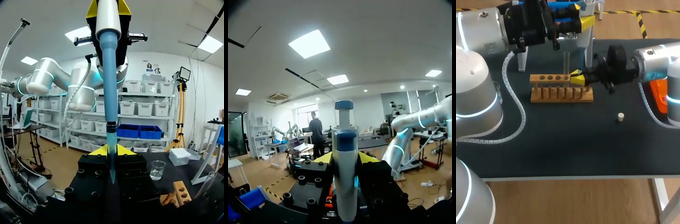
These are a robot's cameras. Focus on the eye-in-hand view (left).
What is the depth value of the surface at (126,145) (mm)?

Estimated at 2016 mm.

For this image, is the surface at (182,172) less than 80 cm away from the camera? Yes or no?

Yes

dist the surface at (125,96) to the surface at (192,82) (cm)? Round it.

Straight line: 190 cm.

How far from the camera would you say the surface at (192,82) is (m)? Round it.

It's 1.86 m away.

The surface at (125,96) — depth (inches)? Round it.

Maybe 88 in.

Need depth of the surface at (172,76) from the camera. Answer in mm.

The camera is 1768 mm from the surface at (172,76).

